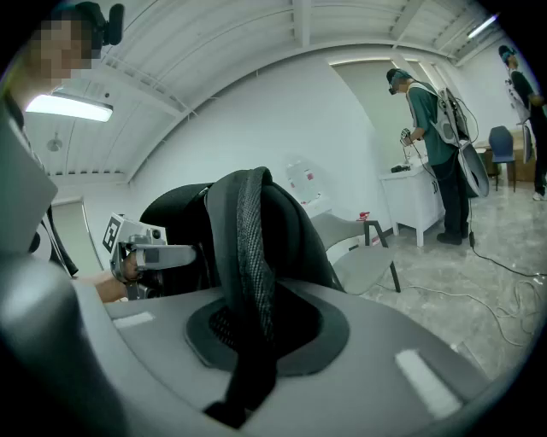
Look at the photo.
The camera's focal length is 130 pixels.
The image puts the spot at pixel (296, 181) at a depth of 1.24 metres.
The camera is separated from the spot at pixel (321, 185) by 1.41 metres.
The camera sees the chair at (359, 256) at a depth of 0.82 metres.
As the crow flies, the spot at pixel (346, 160) to the chair at (359, 256) is 1.09 metres.
